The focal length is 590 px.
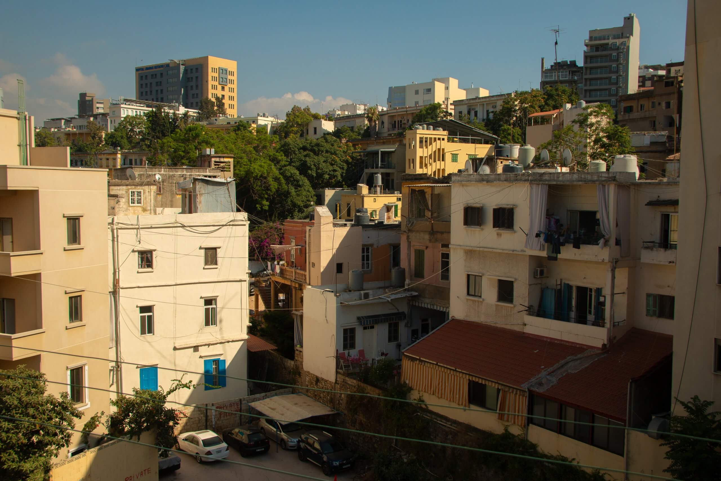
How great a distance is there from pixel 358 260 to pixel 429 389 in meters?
10.7

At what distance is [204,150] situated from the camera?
46562 mm

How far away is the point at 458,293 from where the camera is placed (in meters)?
23.6

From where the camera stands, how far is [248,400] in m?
26.1

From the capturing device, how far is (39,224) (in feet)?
61.0

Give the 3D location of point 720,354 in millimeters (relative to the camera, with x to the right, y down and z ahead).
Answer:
(8430, 2679, 13828)

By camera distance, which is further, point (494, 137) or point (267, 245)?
point (494, 137)

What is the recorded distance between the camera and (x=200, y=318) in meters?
26.1

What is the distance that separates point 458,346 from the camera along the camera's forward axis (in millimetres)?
21406

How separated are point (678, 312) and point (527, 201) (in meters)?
7.57

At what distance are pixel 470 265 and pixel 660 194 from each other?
7.25 meters

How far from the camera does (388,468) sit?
19.6 meters

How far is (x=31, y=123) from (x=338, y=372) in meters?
14.8

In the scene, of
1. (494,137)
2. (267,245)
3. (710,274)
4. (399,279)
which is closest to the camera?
(710,274)

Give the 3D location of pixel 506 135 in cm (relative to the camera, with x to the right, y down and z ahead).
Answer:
(1449, -1042, 5869)

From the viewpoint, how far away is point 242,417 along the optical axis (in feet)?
85.3

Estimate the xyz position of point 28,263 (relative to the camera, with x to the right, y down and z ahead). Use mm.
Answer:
(-10219, 720, 18188)

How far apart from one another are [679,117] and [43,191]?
150 ft

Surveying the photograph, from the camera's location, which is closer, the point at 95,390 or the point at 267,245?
the point at 95,390

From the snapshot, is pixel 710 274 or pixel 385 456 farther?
pixel 385 456

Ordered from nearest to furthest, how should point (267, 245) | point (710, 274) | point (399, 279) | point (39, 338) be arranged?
point (710, 274) → point (39, 338) → point (399, 279) → point (267, 245)

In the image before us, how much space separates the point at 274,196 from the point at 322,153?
12.0 meters

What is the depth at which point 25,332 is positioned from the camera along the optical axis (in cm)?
1775
